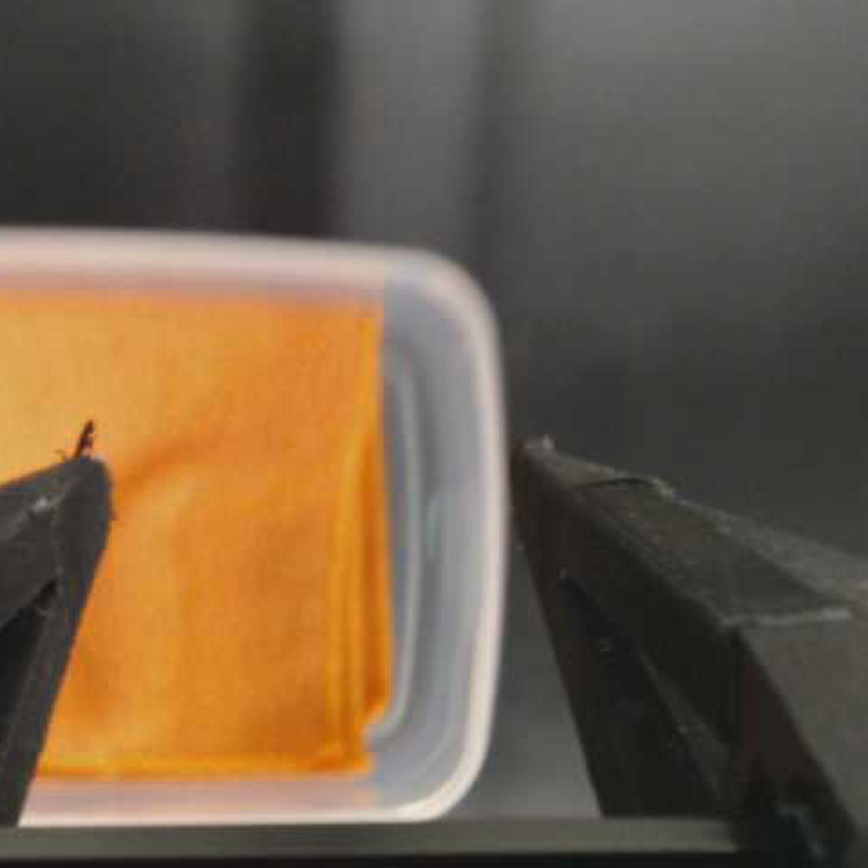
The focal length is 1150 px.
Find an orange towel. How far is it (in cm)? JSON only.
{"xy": [232, 655], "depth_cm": 35.1}
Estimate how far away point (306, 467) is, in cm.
35.6
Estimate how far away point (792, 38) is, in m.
0.391
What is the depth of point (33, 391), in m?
0.348
